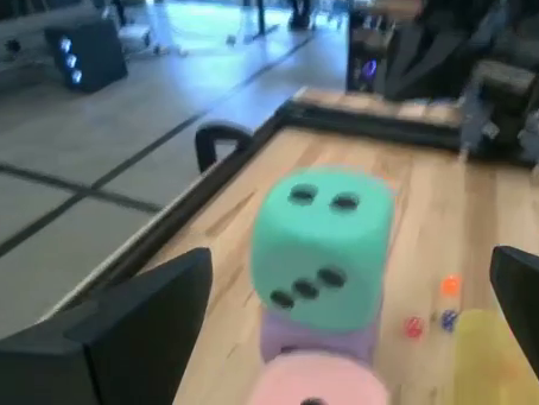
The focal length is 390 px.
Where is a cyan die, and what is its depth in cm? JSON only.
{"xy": [325, 214], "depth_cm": 23.0}
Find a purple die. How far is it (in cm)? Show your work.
Location: (289, 337)
Endpoints: (260, 336), (376, 338)
Size in pixels = √((376 − 260)² + (338 − 336)²) = 116 px
Actual size ≈ 8.2 cm
Distance = focal length × actual size / size in pixels = 390 × 8.2 / 116 = 27.6 cm
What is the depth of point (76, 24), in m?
3.046
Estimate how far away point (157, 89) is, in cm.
326.9
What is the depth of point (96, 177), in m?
2.156
